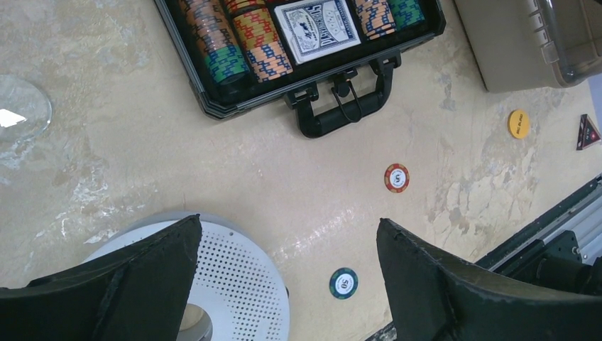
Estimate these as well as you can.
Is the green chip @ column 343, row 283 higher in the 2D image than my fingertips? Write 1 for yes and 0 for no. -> 0.
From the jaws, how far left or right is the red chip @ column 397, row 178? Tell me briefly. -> 13.4 cm to the right, roughly.
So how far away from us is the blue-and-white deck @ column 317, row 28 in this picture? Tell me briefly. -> About 34.7 cm.
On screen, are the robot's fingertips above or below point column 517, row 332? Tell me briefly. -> In the camera image, the robot's fingertips are above point column 517, row 332.
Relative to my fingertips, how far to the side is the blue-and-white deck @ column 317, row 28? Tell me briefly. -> Roughly 2.2 cm to the right for the blue-and-white deck @ column 317, row 28.
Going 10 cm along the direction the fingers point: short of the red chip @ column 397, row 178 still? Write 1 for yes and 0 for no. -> 1
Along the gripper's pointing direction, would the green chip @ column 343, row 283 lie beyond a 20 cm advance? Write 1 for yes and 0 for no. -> 0
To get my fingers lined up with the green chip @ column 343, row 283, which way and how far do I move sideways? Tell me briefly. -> My estimate is 5.6 cm to the right.
